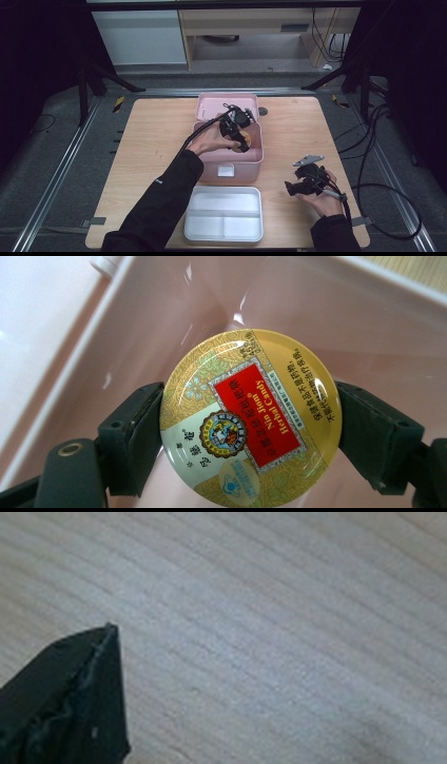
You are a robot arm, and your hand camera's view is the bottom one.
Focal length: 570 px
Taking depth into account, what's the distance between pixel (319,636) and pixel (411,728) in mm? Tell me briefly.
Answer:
About 32 millimetres.
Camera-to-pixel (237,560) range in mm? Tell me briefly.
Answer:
About 148 millimetres from the camera.
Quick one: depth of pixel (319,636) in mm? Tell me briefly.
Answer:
Looks like 144 millimetres.
